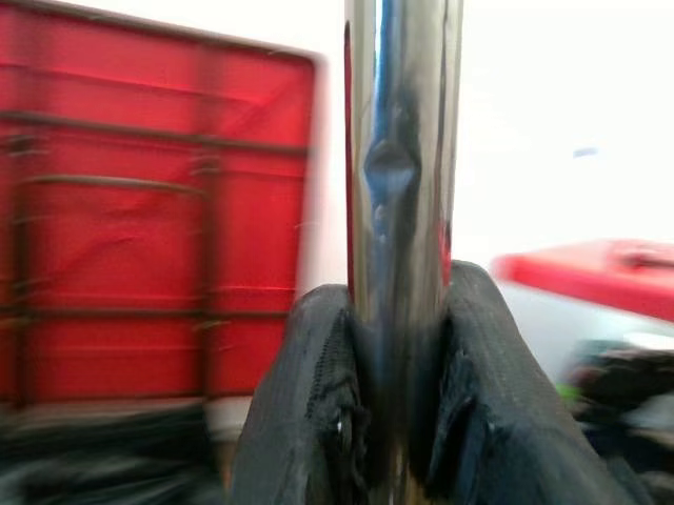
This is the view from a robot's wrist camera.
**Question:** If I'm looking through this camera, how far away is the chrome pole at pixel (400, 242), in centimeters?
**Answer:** Close to 6.8 cm.

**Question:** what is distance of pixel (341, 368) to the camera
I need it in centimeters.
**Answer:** The depth is 6.7 cm.

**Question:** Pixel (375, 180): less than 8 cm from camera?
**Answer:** Yep

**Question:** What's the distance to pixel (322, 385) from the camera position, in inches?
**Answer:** The depth is 2.5 in.

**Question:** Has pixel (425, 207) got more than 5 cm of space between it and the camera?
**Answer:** Yep

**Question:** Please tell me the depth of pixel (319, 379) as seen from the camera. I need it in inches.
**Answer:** Somewhere near 2.6 in.

